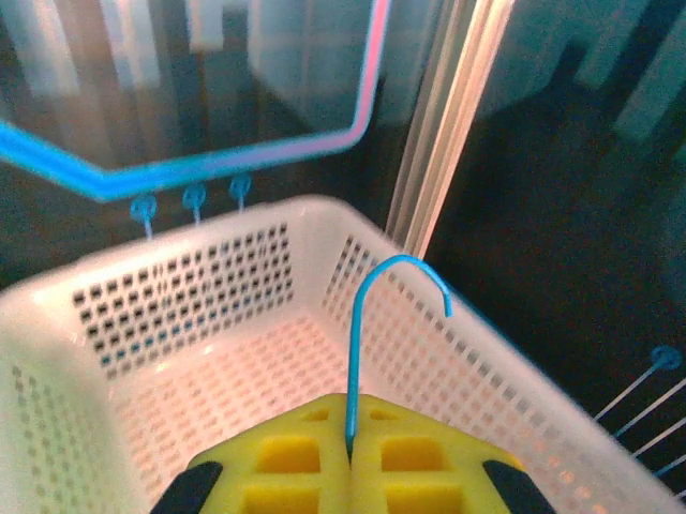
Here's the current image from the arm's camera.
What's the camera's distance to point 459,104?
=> 36.3 cm
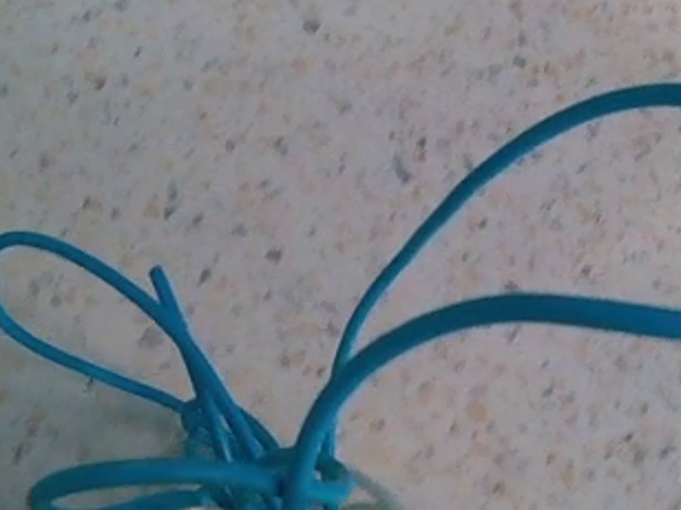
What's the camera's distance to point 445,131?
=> 18.1 cm
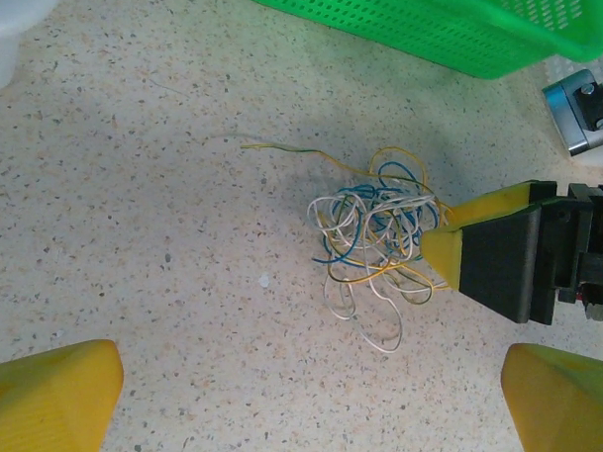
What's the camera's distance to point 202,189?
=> 25.7 cm
